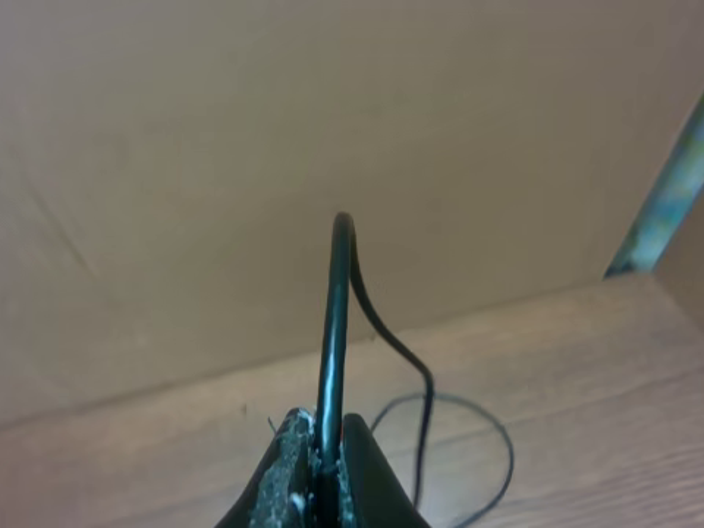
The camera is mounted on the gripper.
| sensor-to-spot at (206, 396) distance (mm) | 659 |
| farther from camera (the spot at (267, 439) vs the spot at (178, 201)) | spot at (267, 439) |
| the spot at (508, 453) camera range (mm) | 577 |
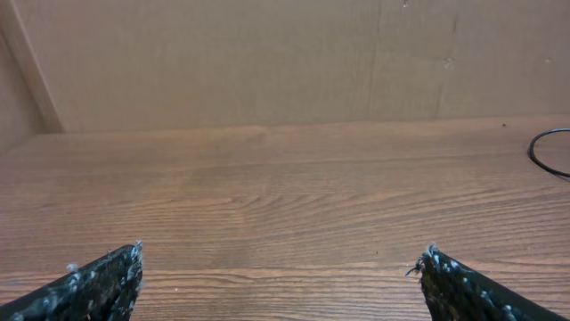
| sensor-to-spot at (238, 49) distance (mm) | 555 |
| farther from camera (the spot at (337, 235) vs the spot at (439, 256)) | spot at (337, 235) |
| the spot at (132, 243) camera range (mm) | 336 |
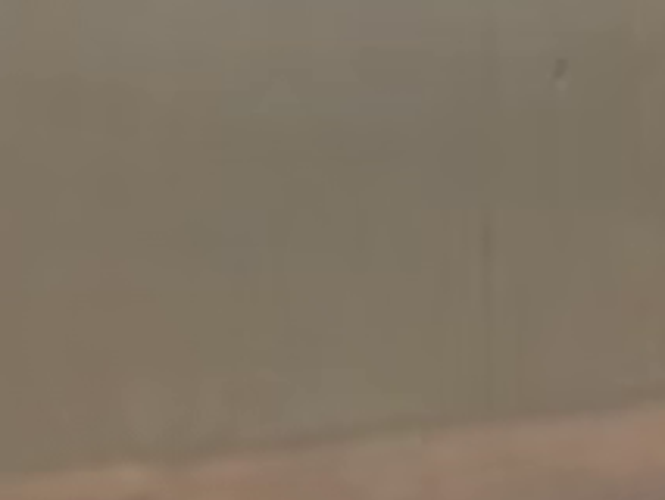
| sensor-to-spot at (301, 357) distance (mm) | 663 |
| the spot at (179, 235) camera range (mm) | 632 |
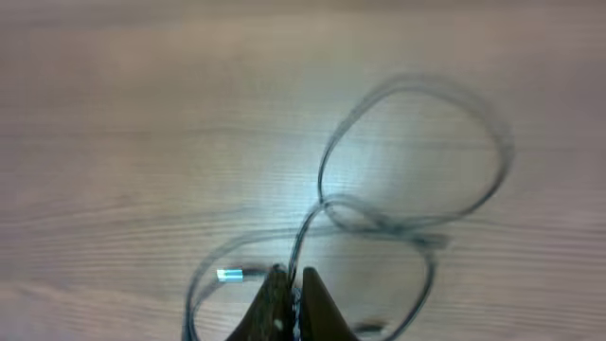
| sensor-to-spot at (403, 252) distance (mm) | 349 |
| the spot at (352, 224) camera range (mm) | 361 |
